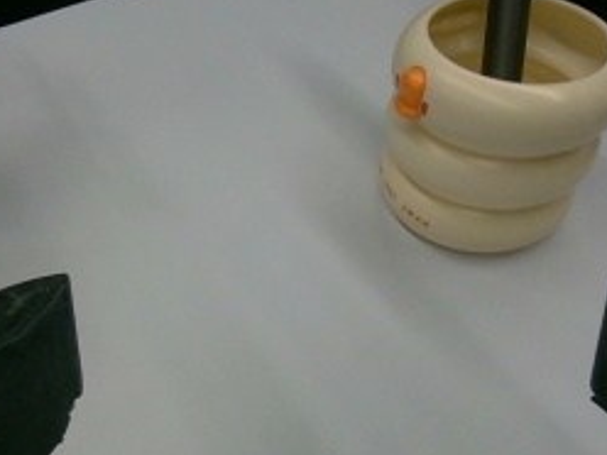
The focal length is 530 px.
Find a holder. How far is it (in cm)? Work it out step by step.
Position in the image: (500, 121)
Opposite edges: (391, 110), (600, 136)
Apparent size = √((600 - 391)² + (136 - 110)²) = 211 px
True size ≈ 8.7 cm
Distance = focal length × true size / apparent size = 530 × 8.7 / 211 = 21.9 cm
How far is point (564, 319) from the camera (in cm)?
25.5
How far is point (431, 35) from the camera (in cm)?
25.8
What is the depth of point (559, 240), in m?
0.28
